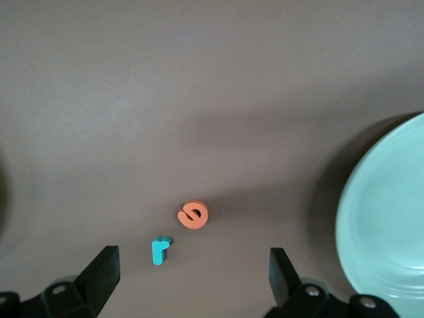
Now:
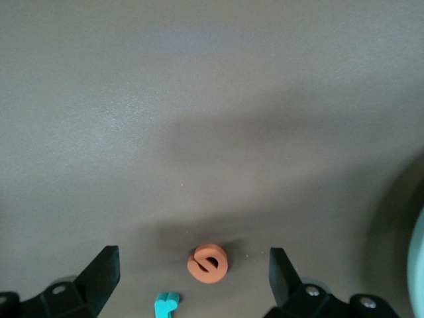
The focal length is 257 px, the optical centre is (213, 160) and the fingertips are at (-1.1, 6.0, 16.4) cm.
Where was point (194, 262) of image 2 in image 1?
[183, 213]
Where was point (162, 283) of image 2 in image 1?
[158, 229]
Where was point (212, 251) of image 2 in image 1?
[197, 205]
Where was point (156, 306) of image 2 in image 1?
[153, 245]
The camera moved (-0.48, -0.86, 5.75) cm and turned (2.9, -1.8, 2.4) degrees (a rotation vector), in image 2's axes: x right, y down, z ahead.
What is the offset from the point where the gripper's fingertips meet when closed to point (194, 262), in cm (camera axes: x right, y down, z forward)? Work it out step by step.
Match in image 1: (183, 213)
Lens distortion: small
Corrected for the turn = (183, 213) rotated by (-2.9, 1.8, -2.4) degrees = (193, 228)
Shift in y = 228 − 262 = -34 px
Pixels from centre = 228 − 160 = 68 px
Depth = (focal length × move down − pixels from centre × move ahead) / shift = (257 × (-0.86) − 68 × 5.75) / (-34) = (-221.02 − 391) / (-34) = -612.02 / (-34) = 18.0 cm
Right of the camera = (x − centre x) × depth / focal length = (194 − 213) × 18.0 / 257 = -1.3 cm
Down from the camera = (y − centre y) × depth / focal length = (262 − 160) × 18.0 / 257 = 7.1 cm
Offset = (right, down, depth) − fingertips = (-1.3, 7.1, 18.0) − (-1.1, 6.0, 16.4) = (-0.2, 1.1, 1.6) cm
Is that point where the fingertips would close? maybe
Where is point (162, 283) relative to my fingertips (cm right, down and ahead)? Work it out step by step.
Match in image 1: (158, 229)
Lens distortion: small
Corrected for the turn = (158, 229) rotated by (-2.9, 1.8, -2.4) degrees = (169, 245)
Shift in y = 245 − 283 = -38 px
Pixels from centre = 245 − 160 = 85 px
Depth = (focal length × move down − pixels from centre × move ahead) / shift = (257 × (-0.86) − 85 × 5.75) / (-38) = (-221.02 − 488.75) / (-38) = -709.77 / (-38) = 18.7 cm
Right of the camera = (x − centre x) × depth / focal length = (162 − 213) × 18.7 / 257 = -3.7 cm
Down from the camera = (y − centre y) × depth / focal length = (283 − 160) × 18.7 / 257 = 8.9 cm
Offset = (right, down, depth) − fingertips = (-3.7, 8.9, 18.7) − (-1.1, 6.0, 16.4) = (-2.6, 2.9, 2.3) cm
Is that point where the fingertips would close? no
